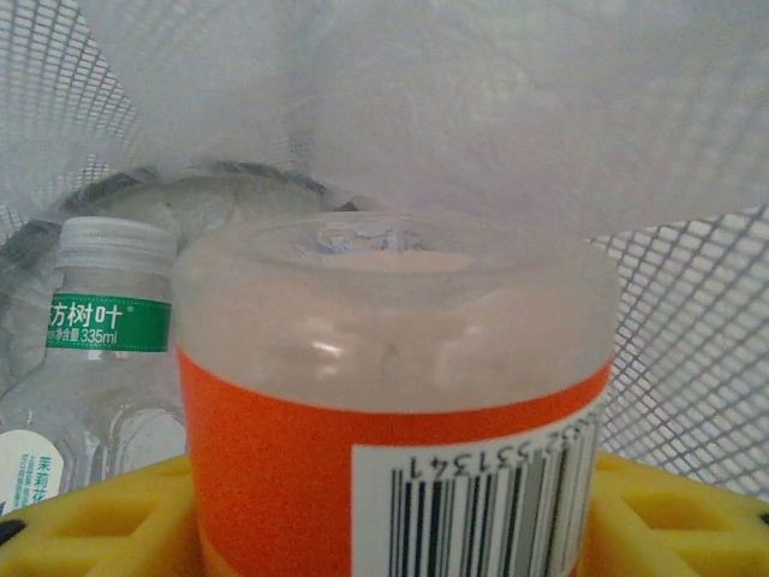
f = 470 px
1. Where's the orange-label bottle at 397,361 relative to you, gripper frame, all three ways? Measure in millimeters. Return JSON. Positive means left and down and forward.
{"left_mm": 0, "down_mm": -46, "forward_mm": -30}
